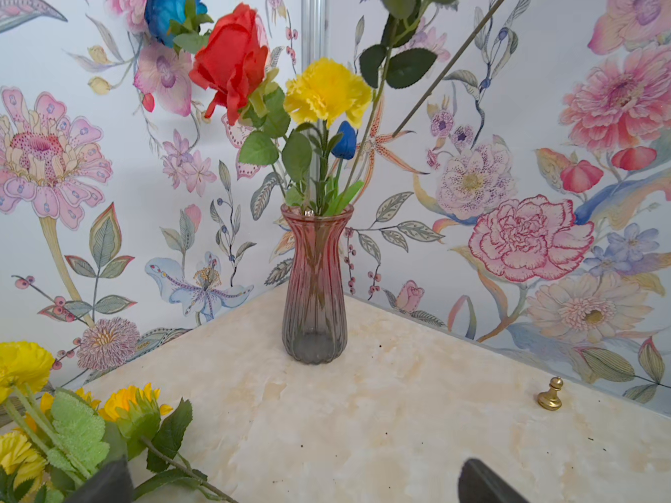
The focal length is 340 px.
If a photographer sorted just the yellow pompom flower at <6, 365> and the pink vase into near and far layers, would the pink vase go in the foreground or the background?
The background.
Pushing the yellow pompom flower at <6, 365> from its right side in the image, would it travel toward the middle or the edge of the photo?
The edge.
If I exchange the positions of the ruffled yellow flower at <328, 93> and the yellow pompom flower at <6, 365>, which way does the yellow pompom flower at <6, 365> travel in this photo, right or left?
Right.
Making a collage where they overlap and the real depth order is kept, which of the pink vase or the yellow pompom flower at <6, 365> goes in front?
The yellow pompom flower.
